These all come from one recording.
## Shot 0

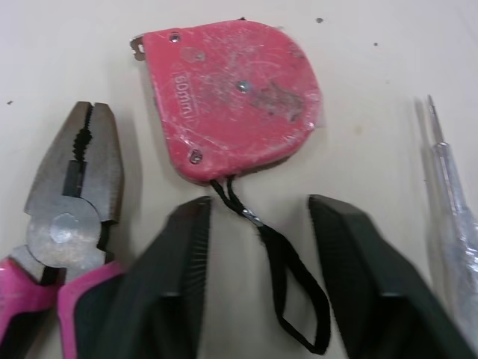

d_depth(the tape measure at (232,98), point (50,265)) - 3 centimeters
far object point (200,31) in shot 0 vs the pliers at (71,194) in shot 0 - point (200,31) in shot 0
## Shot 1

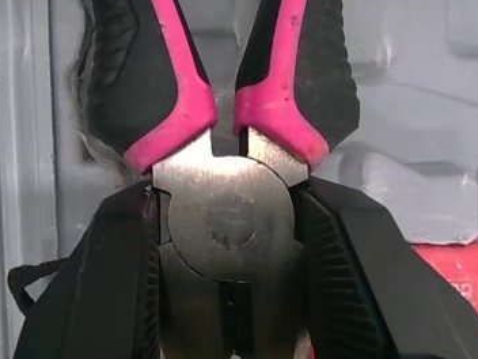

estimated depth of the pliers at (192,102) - 8 centimeters
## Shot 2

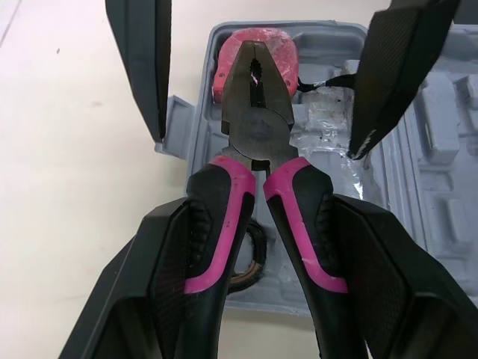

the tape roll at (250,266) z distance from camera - 16 centimeters
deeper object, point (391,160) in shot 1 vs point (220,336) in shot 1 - point (391,160) in shot 1
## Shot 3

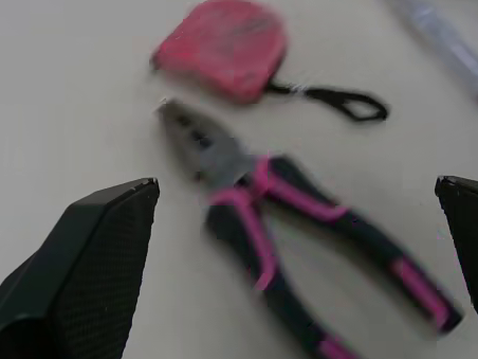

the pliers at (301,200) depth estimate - 18 centimeters
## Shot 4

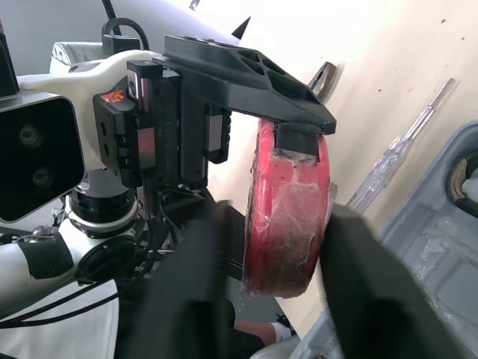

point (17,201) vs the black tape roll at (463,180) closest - point (17,201)
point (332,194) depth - 8 centimeters
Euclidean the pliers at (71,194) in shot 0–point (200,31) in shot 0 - 8 centimeters
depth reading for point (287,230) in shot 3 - 20 centimeters
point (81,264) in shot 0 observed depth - 8 centimeters
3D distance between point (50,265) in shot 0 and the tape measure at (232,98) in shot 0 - 8 centimeters
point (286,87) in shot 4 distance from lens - 9 centimeters
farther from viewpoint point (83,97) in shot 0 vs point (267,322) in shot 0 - point (83,97) in shot 0
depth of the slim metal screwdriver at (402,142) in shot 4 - 22 centimeters
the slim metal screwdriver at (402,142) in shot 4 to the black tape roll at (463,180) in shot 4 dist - 6 centimeters
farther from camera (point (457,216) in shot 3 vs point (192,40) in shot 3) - point (192,40) in shot 3
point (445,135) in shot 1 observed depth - 13 centimeters
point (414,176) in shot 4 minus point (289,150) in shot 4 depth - 13 centimeters
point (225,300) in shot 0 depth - 10 centimeters
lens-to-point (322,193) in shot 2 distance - 9 centimeters
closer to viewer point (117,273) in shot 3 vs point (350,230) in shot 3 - point (117,273) in shot 3
